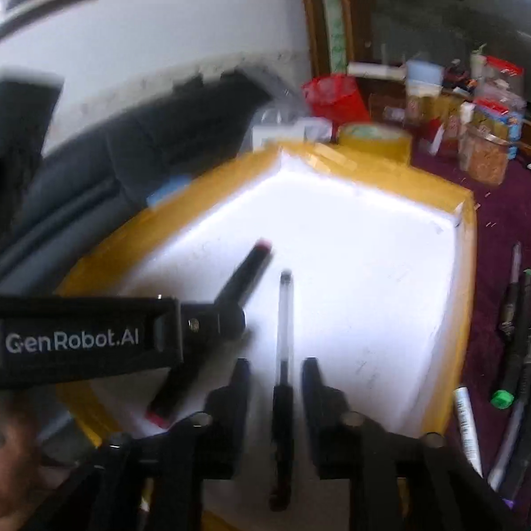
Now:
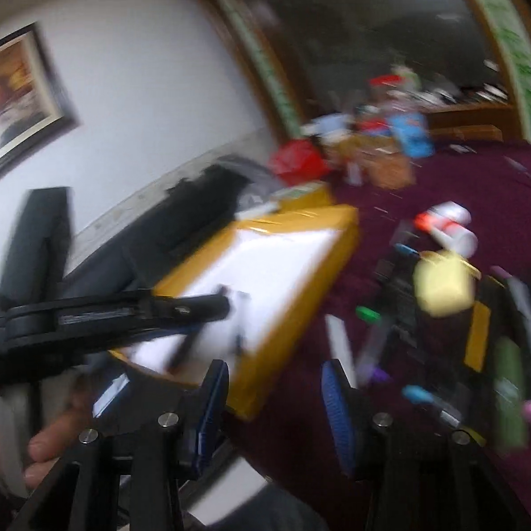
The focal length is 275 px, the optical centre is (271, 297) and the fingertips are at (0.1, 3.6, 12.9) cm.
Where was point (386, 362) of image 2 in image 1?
[523, 483]
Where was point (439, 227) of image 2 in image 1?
out of view
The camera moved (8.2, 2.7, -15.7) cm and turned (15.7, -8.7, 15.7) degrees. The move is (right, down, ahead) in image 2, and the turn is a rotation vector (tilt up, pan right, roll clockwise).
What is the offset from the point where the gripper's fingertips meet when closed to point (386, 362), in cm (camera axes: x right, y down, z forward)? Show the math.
In image 1: (523, 483)
Lens distortion: too large to triangulate
Estimated depth ~ 18.1 cm
Right of the camera ~ 8.3 cm
Down from the camera ~ 4.7 cm
Offset = (right, down, depth) - fingertips = (8.3, 4.7, 18.1) - (0.1, 3.6, 12.9) = (8.2, 1.1, 5.2) cm
Would closing now pinch that exact spot? no
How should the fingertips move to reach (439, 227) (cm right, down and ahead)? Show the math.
In image 1: out of view, so can't triangulate
Estimated depth ~ 25.3 cm
Right of the camera ~ 18.4 cm
Down from the camera ~ -7.7 cm
Offset = (right, down, depth) - fingertips = (18.4, -7.7, 25.3) - (0.1, 3.6, 12.9) = (18.3, -11.3, 12.4) cm
Would closing now pinch that exact spot? no
